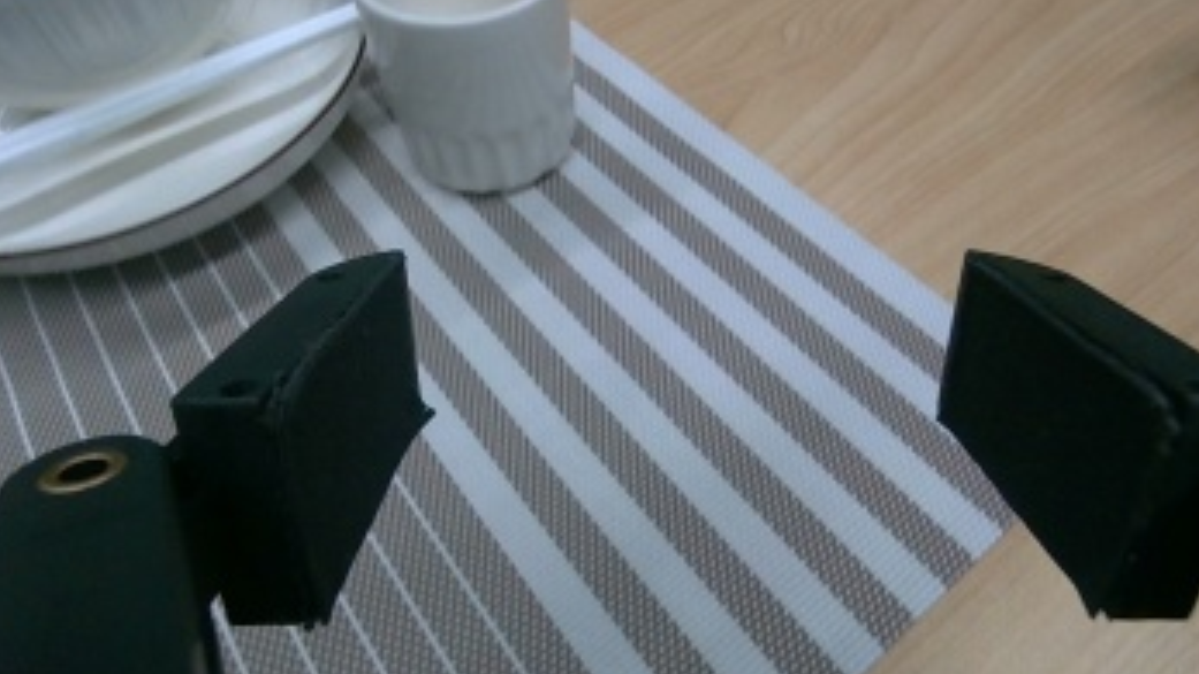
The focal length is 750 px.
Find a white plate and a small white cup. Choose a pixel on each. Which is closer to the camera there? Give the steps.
White plate: at (164, 171), depth ≈ 25.2 cm
Small white cup: at (468, 50), depth ≈ 21.4 cm
Comparison: 21.4 < 25.2
Closer to the camera: small white cup
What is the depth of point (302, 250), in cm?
24.9
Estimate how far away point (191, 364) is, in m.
0.223
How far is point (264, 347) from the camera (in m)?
0.078
